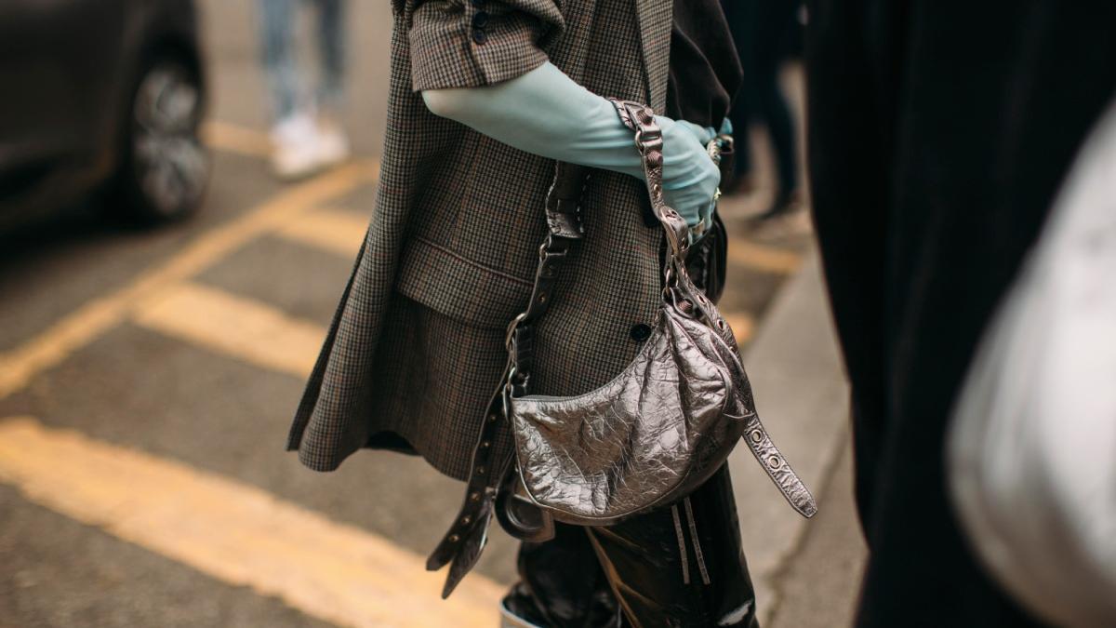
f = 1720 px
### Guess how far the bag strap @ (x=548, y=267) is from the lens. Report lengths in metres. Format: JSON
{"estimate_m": 1.67}

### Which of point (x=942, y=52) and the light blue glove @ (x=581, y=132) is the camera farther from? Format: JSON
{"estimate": "light blue glove @ (x=581, y=132)"}

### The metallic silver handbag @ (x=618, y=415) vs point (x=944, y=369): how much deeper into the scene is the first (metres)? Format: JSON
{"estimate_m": 0.41}

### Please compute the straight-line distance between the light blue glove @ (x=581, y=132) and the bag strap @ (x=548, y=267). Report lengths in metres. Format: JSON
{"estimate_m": 0.14}

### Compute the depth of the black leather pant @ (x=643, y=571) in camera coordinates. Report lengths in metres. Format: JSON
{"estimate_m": 1.74}

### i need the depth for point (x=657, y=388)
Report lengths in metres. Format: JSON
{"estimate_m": 1.62}

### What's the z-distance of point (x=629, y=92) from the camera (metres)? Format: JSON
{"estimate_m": 1.66}

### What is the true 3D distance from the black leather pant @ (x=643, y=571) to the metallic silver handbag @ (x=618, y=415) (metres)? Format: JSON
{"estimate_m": 0.20}

